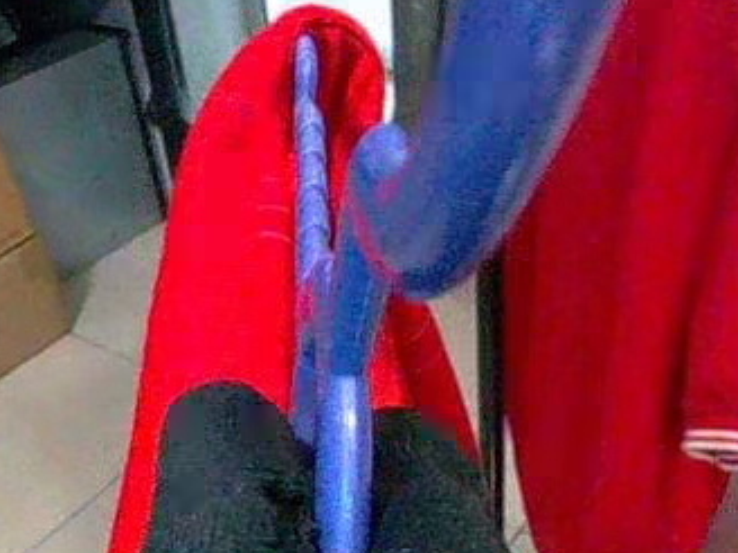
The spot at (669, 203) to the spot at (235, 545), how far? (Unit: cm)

45.3

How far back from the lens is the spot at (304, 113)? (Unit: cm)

15.9

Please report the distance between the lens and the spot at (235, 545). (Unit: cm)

6.2

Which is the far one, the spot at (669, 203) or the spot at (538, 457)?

spot at (538, 457)

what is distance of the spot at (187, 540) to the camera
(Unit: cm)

6.3

